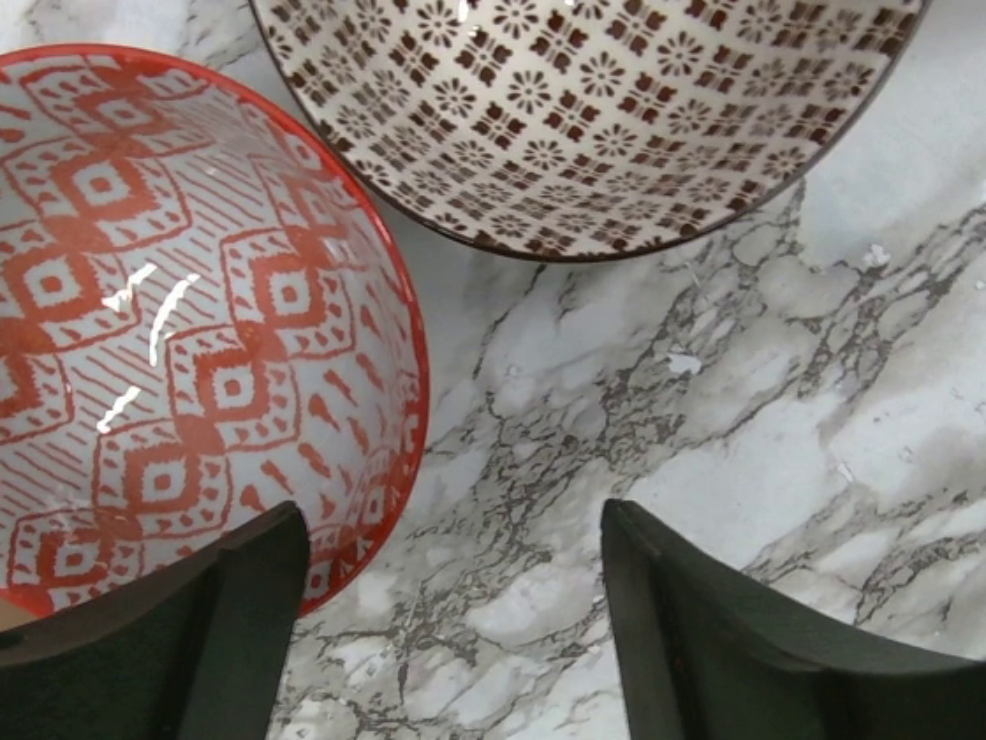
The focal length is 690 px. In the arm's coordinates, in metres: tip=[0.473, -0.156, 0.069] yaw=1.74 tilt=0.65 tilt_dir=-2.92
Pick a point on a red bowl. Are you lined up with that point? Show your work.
Red bowl: at (111, 316)
Where the gripper would land if lowered vertically: (467, 457)
Offset right in the picture ~ -0.089 m
Offset up in the picture ~ 0.042 m
Picture right, in the arm's axes = (cos(yaw), sin(yaw)) = (cos(1.74), sin(1.74)) = (-0.168, 0.986)
Picture up, in the arm's axes = (-sin(yaw), cos(yaw)) = (-0.986, -0.168)
Move = offset right * picture right + offset up * picture up = -0.089 * (-0.168, 0.986) + 0.042 * (-0.986, -0.168) = (-0.026, -0.095) m
New position = tip + move = (0.473, -0.156) + (-0.026, -0.095) = (0.447, -0.251) m
Distance to move = sqrt((-0.026)**2 + (-0.095)**2) = 0.098 m
Lined up (within 0.02 m)? 0.098 >= 0.02, so no
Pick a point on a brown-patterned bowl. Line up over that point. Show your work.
Brown-patterned bowl: at (587, 104)
Where the gripper would land if lowered vertically: (467, 457)
Offset right in the picture ~ 0.029 m
Offset up in the picture ~ 0.089 m
Picture right, in the arm's axes = (cos(yaw), sin(yaw)) = (cos(1.74), sin(1.74)) = (-0.168, 0.986)
Picture up, in the arm's axes = (-sin(yaw), cos(yaw)) = (-0.986, -0.168)
Move = offset right * picture right + offset up * picture up = 0.029 * (-0.168, 0.986) + 0.089 * (-0.986, -0.168) = (-0.093, 0.014) m
New position = tip + move = (0.473, -0.156) + (-0.093, 0.014) = (0.380, -0.142) m
Distance to move = sqrt((-0.093)**2 + 0.014**2) = 0.094 m
Lined up before the move (within 0.02 m)? 0.094 >= 0.02, so no
